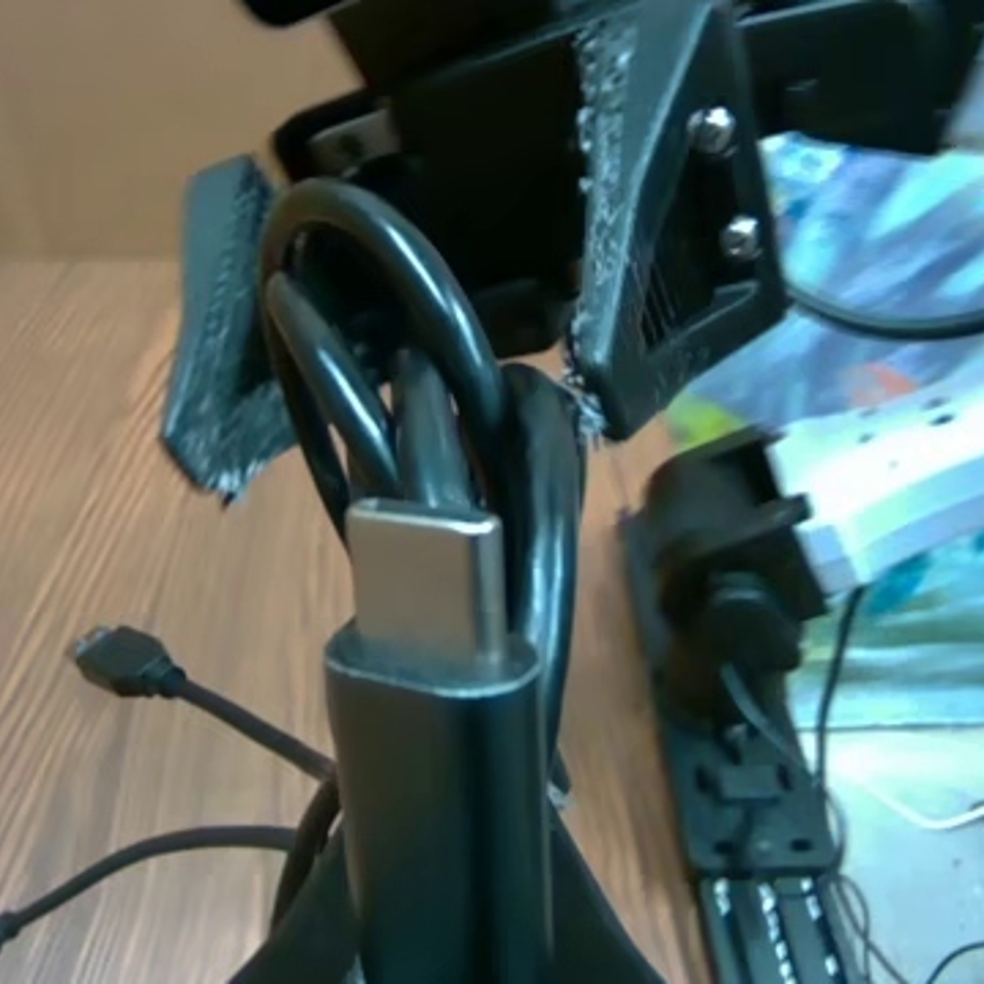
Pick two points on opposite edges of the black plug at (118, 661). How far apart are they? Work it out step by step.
Real size ~ 5.4 cm
Edges: (77, 661), (173, 661)
Size in the image = 173 - 77 = 96 px
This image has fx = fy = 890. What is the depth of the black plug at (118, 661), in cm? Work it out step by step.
Depth = focal length * real size / size in the image = 890 * 5.4 / 96 = 50.1 cm
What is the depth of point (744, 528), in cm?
36.0
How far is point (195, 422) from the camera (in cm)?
16.5
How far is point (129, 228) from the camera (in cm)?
86.6
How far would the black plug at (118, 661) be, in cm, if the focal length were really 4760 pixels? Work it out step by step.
Depth = focal length * real size / size in the image = 4760 * 5.4 / 96 = 267.8 cm
